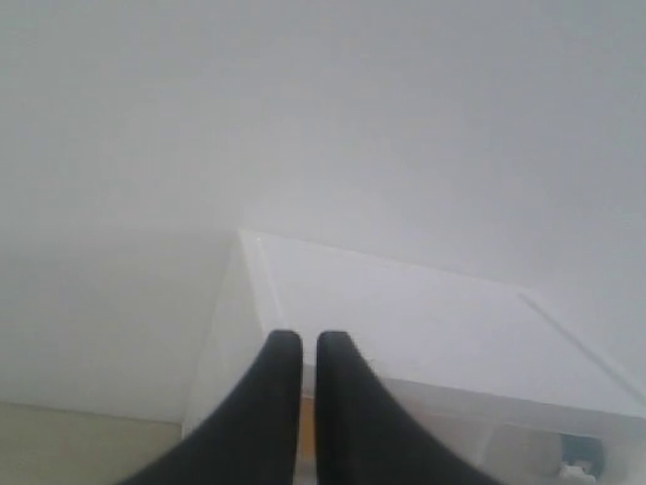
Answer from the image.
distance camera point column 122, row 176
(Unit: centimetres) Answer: Estimated at 57.6 cm.
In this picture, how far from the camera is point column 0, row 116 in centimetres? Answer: 54.1 cm from the camera.
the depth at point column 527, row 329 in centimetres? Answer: Looks like 58.7 cm.
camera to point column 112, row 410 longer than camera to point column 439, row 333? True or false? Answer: True.
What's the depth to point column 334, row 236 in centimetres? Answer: I'd estimate 63.1 cm.
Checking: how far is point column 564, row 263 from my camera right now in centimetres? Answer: Close to 68.5 cm.
